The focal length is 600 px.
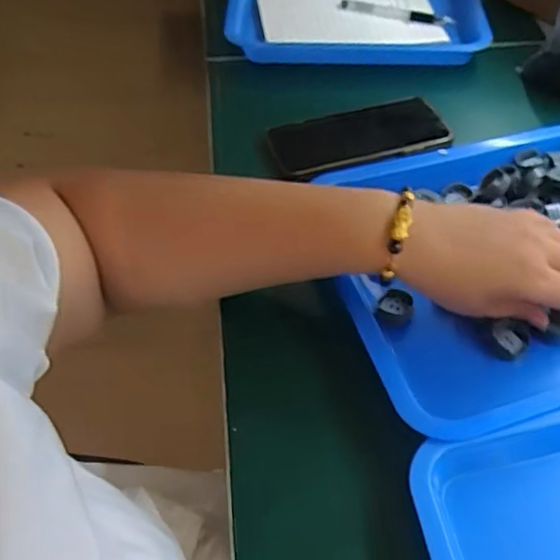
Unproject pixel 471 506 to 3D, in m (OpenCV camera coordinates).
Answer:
(0.117, 0.139, 0.340)

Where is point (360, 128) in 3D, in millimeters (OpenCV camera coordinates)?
(81, -138, 591)

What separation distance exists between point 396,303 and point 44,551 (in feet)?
0.92

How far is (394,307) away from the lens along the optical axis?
436 mm

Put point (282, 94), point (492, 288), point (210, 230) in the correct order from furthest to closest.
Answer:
point (282, 94)
point (210, 230)
point (492, 288)

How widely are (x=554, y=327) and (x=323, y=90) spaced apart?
1.309 ft

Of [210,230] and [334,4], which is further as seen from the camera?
[334,4]

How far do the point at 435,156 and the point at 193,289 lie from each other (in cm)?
23.8

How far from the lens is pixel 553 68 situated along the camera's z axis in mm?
587

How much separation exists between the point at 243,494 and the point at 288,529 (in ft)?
0.12

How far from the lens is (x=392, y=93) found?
2.243 ft

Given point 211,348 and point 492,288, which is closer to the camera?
point 492,288

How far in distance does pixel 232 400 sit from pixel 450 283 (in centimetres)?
16.4

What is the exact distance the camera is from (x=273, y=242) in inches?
15.65

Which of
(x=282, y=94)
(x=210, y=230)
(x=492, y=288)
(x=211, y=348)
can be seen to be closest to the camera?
(x=492, y=288)

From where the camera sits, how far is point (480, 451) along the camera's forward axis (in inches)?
13.39

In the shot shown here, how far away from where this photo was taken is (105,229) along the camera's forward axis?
42.0 centimetres

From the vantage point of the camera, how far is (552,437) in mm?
343

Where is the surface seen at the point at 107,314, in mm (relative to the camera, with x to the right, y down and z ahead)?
(-121, 30, 475)

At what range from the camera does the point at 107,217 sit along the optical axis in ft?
1.39

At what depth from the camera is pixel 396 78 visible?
2.205 feet

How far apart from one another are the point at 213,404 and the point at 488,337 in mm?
227

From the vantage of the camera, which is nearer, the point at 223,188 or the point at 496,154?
the point at 223,188
